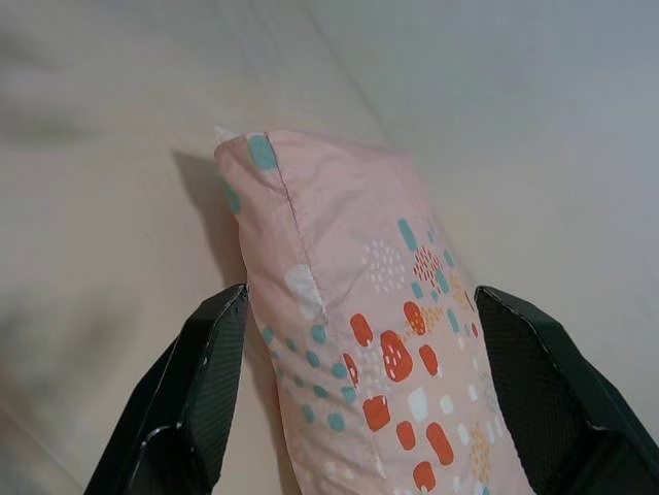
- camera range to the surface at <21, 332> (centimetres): 30
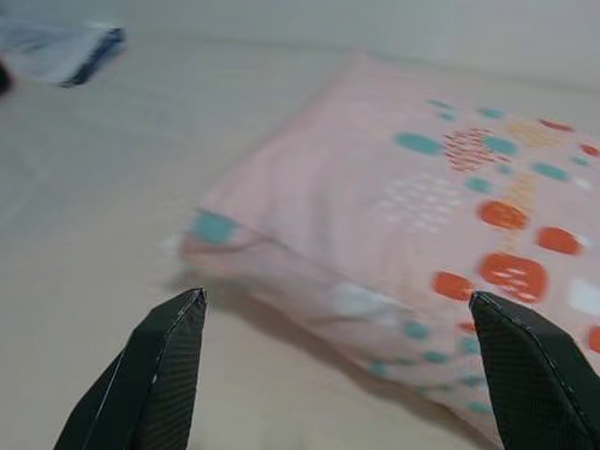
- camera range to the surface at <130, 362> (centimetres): 8
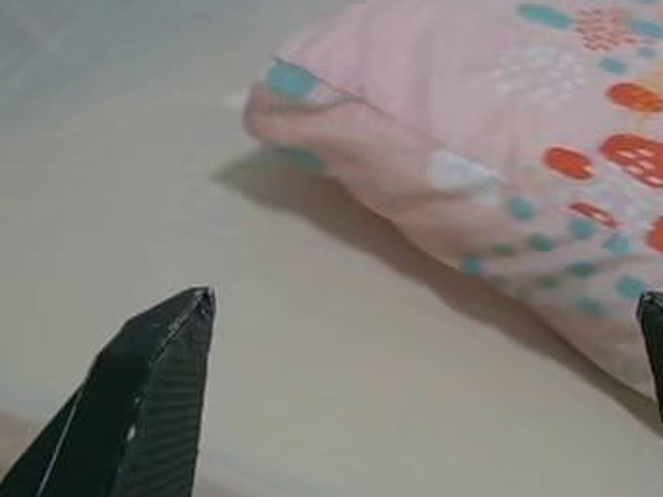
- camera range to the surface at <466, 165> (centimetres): 47
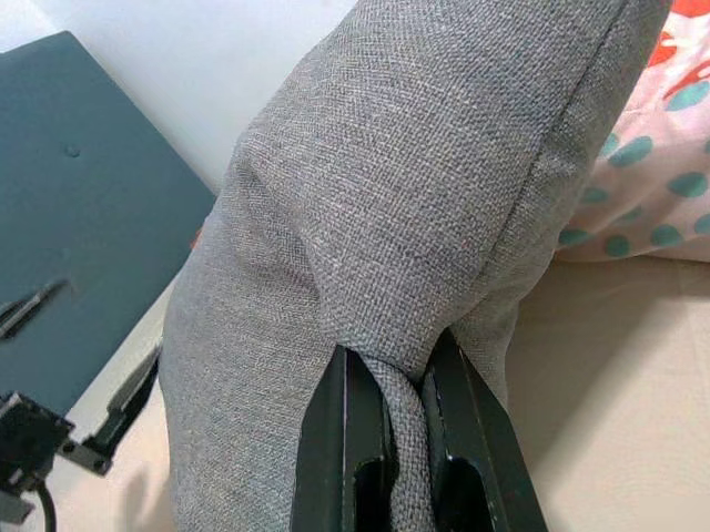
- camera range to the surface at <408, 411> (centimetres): 7
